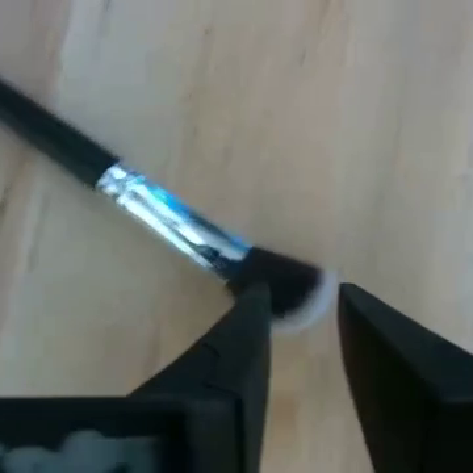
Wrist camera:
Q: hmm, the brush... left of my hand or right?
(A) right
(B) left
A: B
